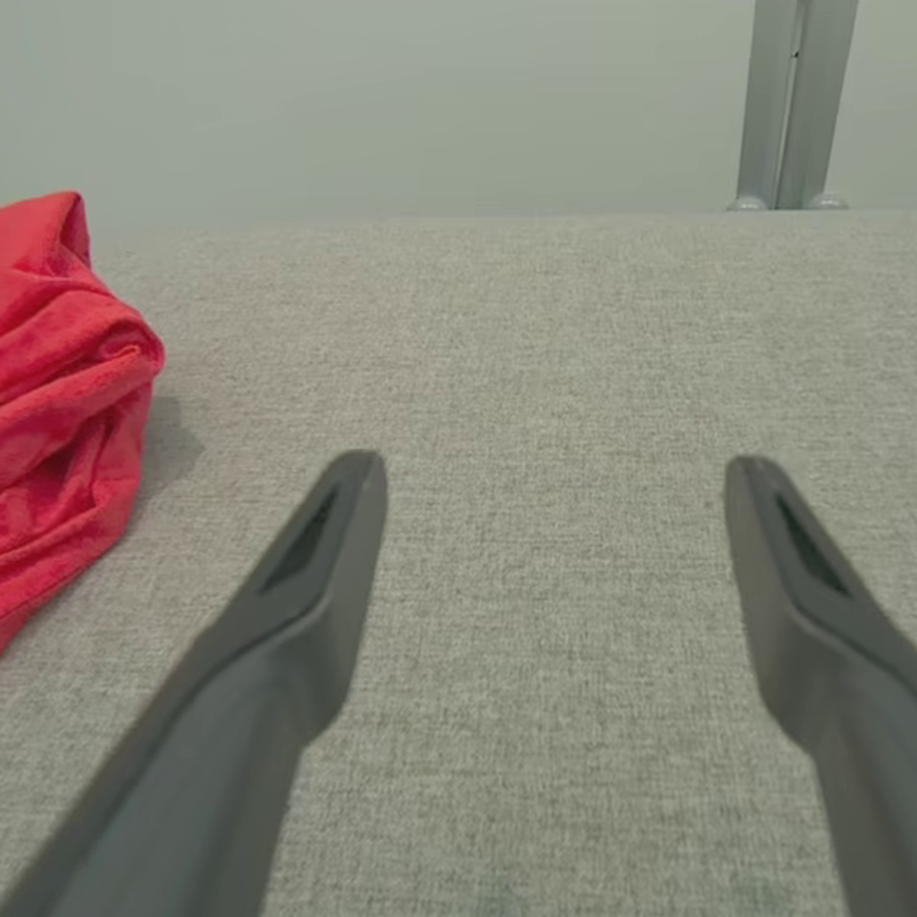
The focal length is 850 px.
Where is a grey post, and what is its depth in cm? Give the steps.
Position in the image: (823, 13)
Edges: (754, 16), (853, 26)
Apparent size = √((853 − 754)² + (26 − 16)²) = 100 px
True size ≈ 7.4 cm
Depth = focal length × true size ÷ apparent size = 850 × 7.4 ÷ 100 = 62.9 cm
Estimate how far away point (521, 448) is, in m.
0.247
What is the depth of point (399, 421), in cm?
26.1
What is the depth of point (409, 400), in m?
0.268
